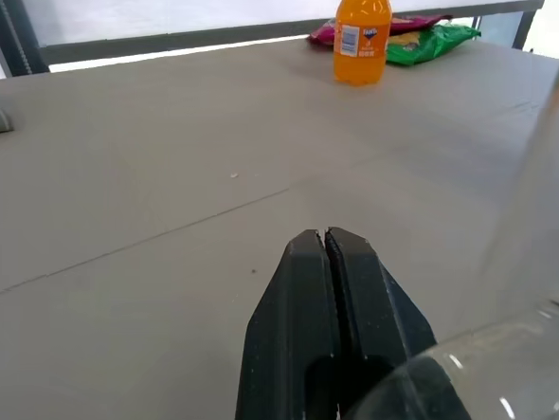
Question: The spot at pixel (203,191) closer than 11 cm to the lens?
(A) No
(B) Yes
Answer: (A)

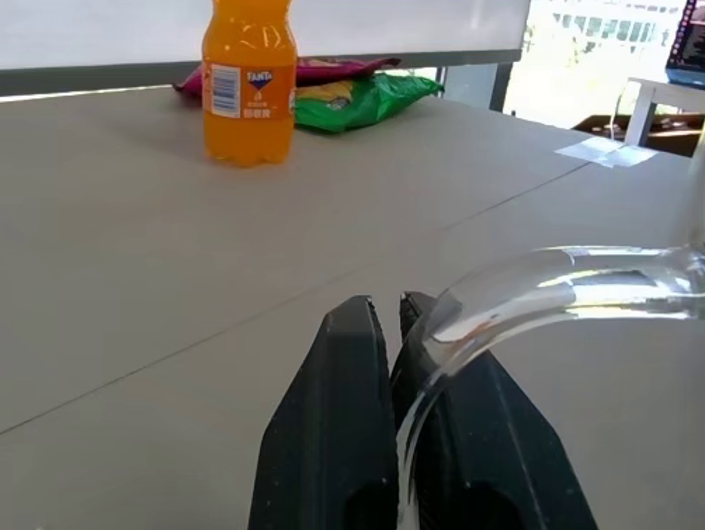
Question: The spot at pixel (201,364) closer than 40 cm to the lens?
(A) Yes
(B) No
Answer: (A)

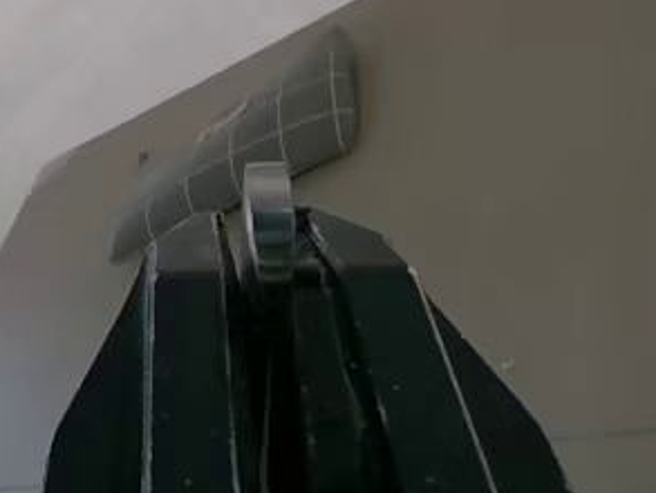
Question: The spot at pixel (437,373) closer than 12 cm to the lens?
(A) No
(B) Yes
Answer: (B)

